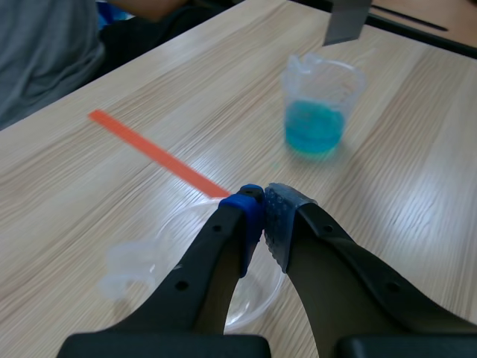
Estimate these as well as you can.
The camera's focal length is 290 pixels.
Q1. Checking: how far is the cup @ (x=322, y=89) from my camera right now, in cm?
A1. ~38 centimetres

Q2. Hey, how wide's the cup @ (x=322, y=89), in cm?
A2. ~9 centimetres

